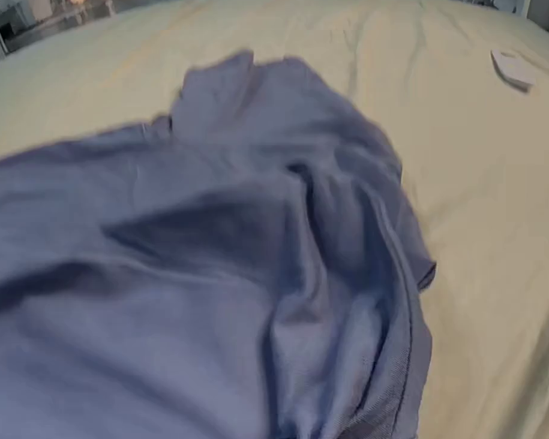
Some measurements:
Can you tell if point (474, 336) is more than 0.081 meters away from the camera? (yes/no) yes
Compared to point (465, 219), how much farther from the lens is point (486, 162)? 0.042 meters
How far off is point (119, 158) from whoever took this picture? 0.291 meters
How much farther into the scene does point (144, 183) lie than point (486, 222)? 0.049 meters
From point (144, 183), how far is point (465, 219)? 0.235 meters
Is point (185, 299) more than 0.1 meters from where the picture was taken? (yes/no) yes
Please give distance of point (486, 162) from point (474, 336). 0.167 meters
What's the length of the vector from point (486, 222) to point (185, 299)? 0.203 meters
